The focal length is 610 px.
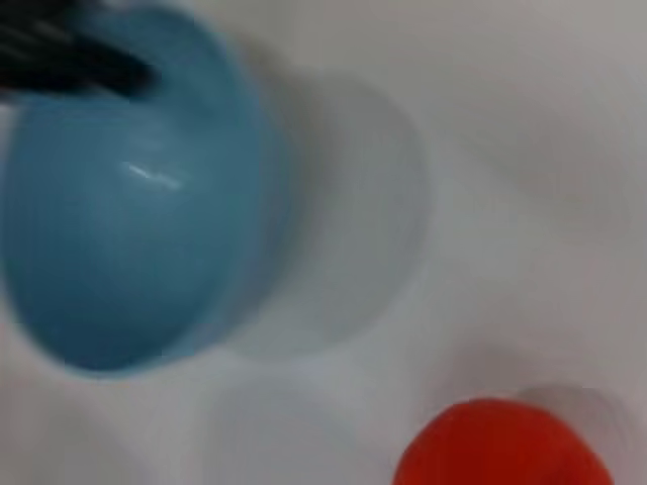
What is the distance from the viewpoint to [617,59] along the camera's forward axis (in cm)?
24.5

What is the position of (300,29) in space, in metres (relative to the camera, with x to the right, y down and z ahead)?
(-0.015, -0.107, 0.306)

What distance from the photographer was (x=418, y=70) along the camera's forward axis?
0.277 meters

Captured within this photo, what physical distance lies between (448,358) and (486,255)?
4.4cm

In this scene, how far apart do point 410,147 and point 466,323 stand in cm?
8.1

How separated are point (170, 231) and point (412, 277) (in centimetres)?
12.6

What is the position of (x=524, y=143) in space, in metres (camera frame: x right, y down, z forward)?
(0.079, -0.041, 0.252)

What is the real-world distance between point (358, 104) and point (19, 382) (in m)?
0.237

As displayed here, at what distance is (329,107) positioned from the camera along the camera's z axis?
291mm

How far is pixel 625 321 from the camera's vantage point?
0.225 metres

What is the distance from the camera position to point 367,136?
0.280 meters

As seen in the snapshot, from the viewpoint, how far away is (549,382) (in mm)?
231

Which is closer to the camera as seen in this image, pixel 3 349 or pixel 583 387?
pixel 583 387

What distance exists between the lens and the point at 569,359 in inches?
9.04

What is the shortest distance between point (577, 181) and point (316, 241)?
0.112 meters

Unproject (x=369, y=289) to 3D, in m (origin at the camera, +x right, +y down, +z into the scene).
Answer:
(0.017, 0.020, 0.265)

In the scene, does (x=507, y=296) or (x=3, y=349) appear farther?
(x=3, y=349)

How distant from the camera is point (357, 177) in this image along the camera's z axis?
0.278 meters

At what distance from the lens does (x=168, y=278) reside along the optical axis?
297 mm

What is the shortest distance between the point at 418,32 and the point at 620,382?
17.0cm
